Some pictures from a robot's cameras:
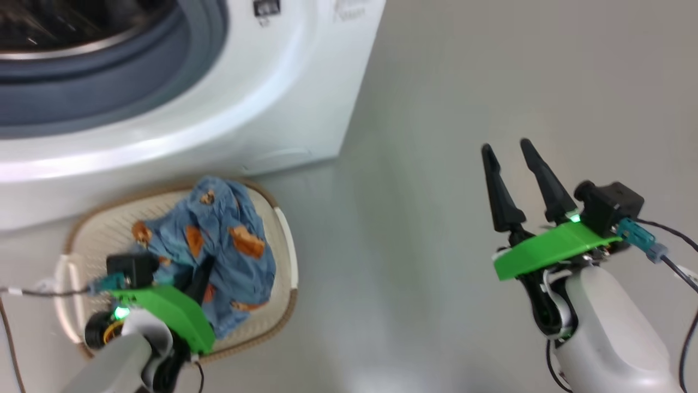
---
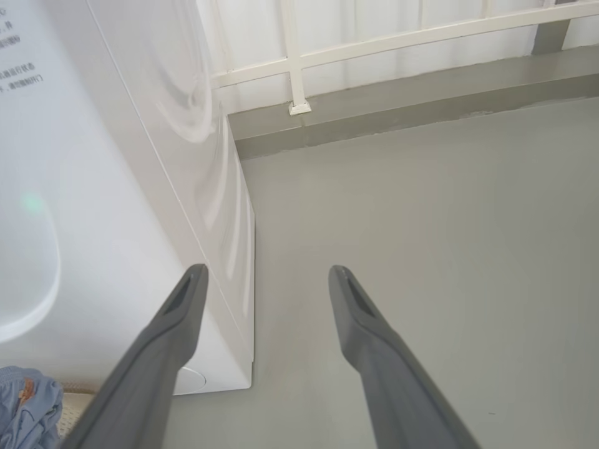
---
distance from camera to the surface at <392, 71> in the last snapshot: 95cm
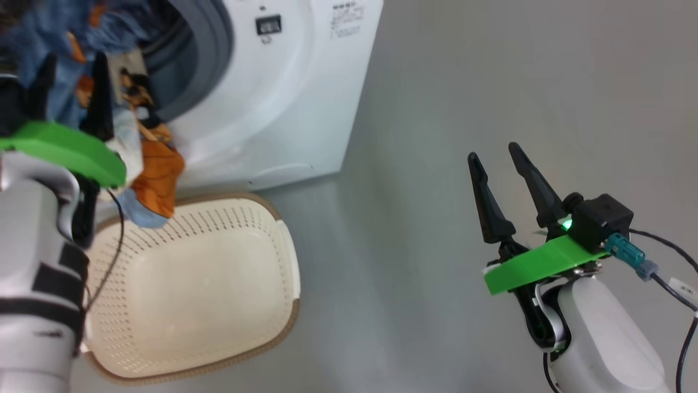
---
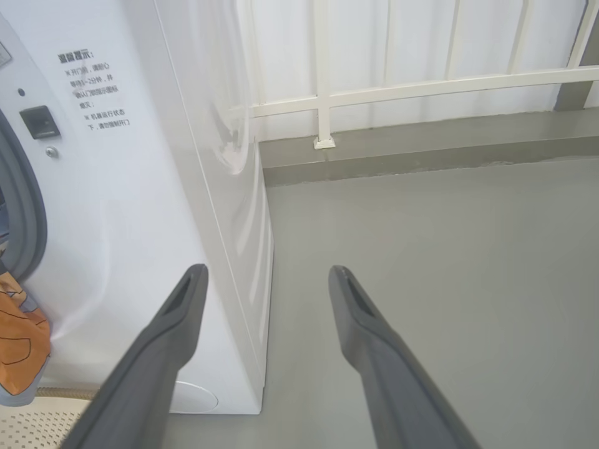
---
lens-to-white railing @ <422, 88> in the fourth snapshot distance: 88cm
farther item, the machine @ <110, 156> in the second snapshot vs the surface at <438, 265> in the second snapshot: the surface at <438, 265> in the second snapshot
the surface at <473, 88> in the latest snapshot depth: 89cm
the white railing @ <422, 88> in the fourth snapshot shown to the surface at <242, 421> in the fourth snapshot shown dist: 90cm
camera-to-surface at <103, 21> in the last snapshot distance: 14cm
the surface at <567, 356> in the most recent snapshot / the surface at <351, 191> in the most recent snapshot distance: 55cm
